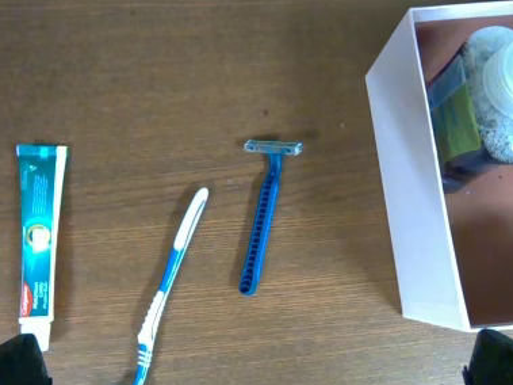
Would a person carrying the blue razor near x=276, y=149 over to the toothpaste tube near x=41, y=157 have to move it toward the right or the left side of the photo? left
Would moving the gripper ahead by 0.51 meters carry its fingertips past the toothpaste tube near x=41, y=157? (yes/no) yes
